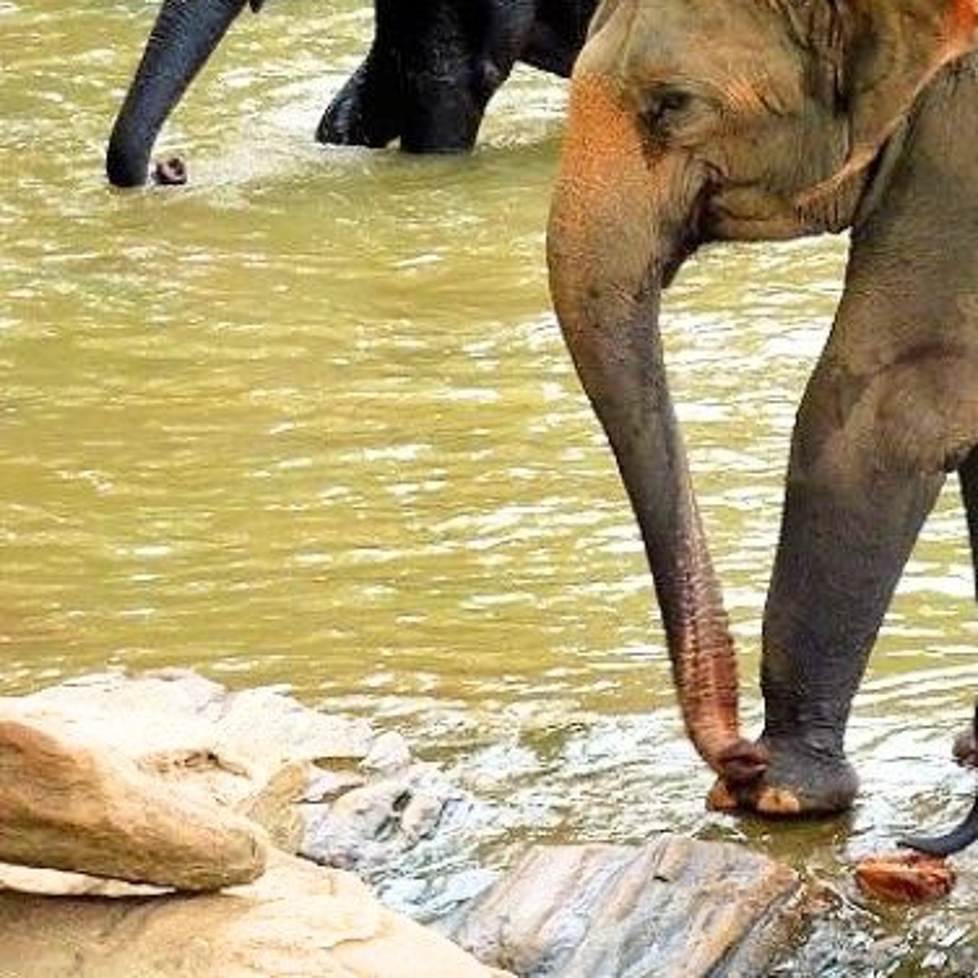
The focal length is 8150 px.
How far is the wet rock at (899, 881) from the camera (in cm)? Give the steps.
Edges: (853, 878), (957, 878)
Physical size ~ 15.4 cm
Size in the image = 957 - 853 = 104 px
Depth = focal length * physical size / size in the image = 8150 * 15.4 / 104 = 1206.8 cm
